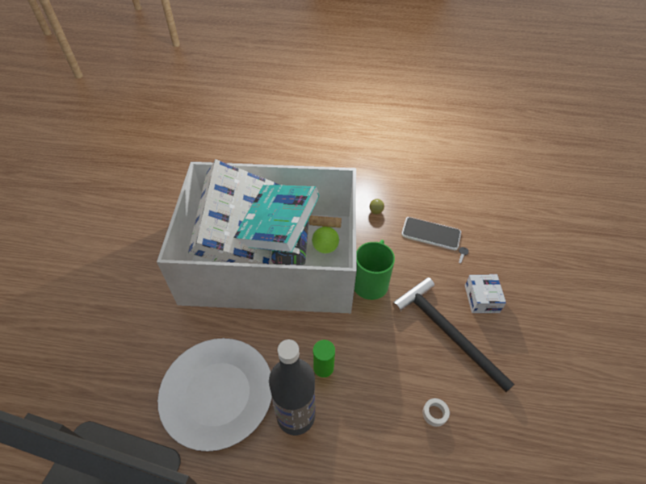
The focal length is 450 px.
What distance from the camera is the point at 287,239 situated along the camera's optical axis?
900 mm

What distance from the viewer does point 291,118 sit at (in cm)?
147.0

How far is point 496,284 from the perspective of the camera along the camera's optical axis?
40.28 inches

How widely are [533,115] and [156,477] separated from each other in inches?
59.85

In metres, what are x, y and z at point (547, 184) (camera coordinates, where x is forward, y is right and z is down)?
(1.292, 0.647, -0.167)

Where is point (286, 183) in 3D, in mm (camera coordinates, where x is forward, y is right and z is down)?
(1117, -92, -146)

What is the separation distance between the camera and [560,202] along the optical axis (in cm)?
124.7

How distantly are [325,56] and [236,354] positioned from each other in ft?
4.071

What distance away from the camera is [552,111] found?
1.511 m

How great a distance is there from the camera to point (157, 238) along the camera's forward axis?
1153 millimetres

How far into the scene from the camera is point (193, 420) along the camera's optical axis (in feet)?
2.846

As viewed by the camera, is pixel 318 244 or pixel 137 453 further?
pixel 318 244

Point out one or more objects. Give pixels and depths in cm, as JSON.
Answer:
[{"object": "cylinder", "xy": [324, 358], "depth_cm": 86.2}, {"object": "box", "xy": [226, 215], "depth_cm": 96.2}]

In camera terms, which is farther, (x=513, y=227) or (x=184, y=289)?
(x=513, y=227)

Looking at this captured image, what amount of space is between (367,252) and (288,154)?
48.2 centimetres

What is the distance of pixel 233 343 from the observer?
0.953m

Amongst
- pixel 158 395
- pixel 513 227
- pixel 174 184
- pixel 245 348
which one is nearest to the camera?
pixel 158 395

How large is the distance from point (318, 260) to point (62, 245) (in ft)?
2.137
